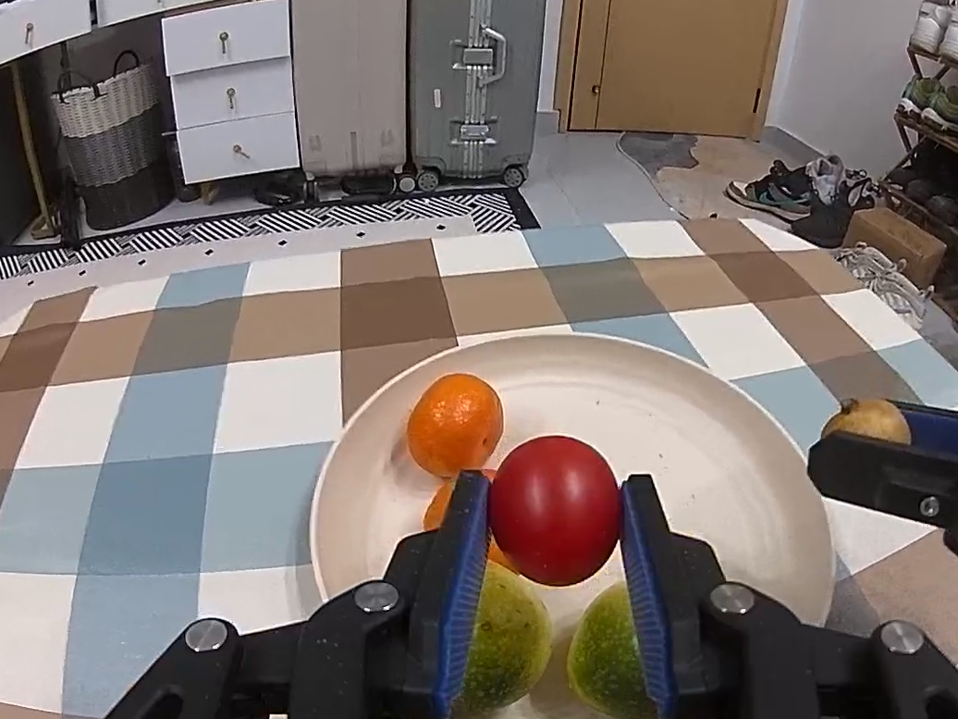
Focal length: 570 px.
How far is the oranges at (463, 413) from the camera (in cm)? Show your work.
True span ~ 4.2 cm
Edge pixels: (425, 470), (485, 381)
Span in pixels = sqrt((485 - 425)**2 + (470 - 381)**2) = 107 px
Depth = focal length * true span / span in pixels = 570 * 4.2 / 107 = 22.4 cm
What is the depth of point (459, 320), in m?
0.321
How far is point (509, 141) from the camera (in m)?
1.469
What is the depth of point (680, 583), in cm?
8.4
